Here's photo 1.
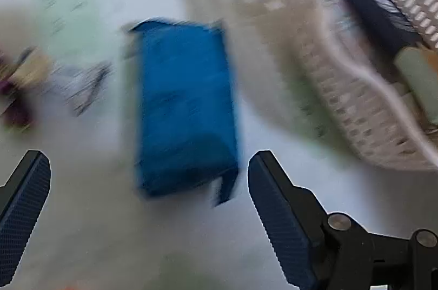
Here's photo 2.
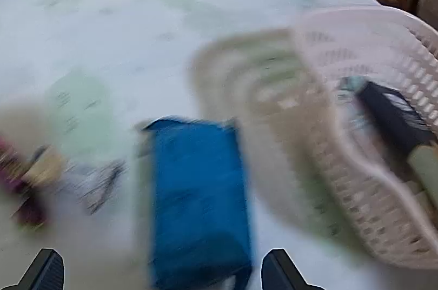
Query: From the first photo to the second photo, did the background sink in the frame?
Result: Yes
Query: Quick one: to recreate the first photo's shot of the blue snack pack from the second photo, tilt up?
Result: No
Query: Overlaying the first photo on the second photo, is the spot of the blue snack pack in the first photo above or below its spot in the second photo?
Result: Above
